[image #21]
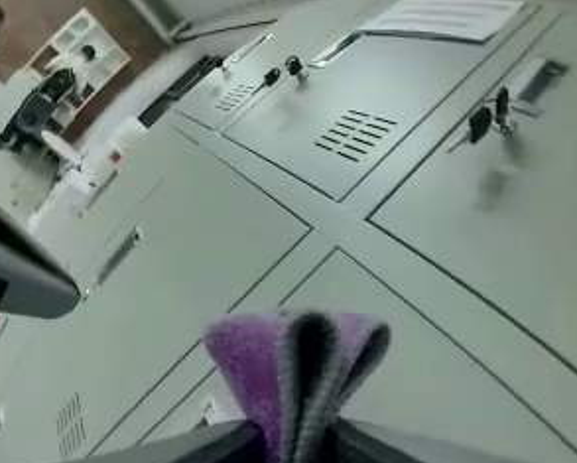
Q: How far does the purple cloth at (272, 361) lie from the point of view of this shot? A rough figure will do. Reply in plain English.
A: 0.10 m from the camera.
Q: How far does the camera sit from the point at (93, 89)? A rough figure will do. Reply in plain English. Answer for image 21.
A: Looks like 3.73 m.
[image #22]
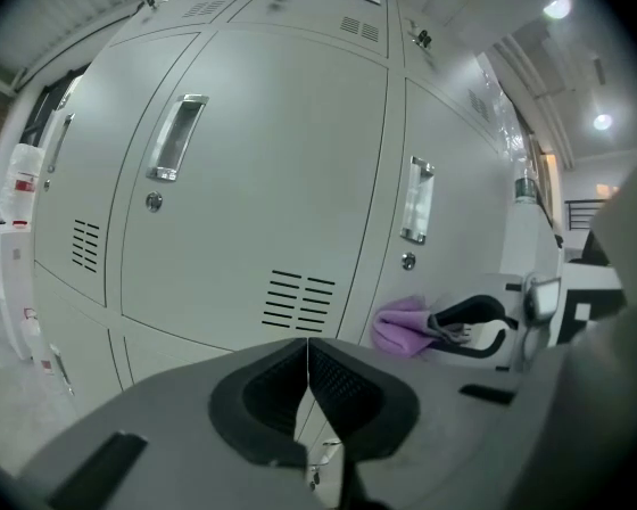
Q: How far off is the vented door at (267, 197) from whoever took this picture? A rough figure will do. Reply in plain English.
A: Looks like 0.15 m.
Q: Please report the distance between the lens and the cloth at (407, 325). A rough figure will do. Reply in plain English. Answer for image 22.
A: 0.15 m.
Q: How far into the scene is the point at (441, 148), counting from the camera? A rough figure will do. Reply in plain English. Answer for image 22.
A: About 0.20 m.
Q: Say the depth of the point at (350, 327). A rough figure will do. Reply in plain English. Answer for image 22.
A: 0.19 m or so.
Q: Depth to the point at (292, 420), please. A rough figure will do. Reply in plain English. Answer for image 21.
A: Estimated at 0.08 m.
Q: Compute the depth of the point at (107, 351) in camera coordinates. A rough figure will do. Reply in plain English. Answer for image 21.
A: 0.29 m from the camera.
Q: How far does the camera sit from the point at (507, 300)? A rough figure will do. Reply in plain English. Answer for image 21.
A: Maybe 0.15 m.
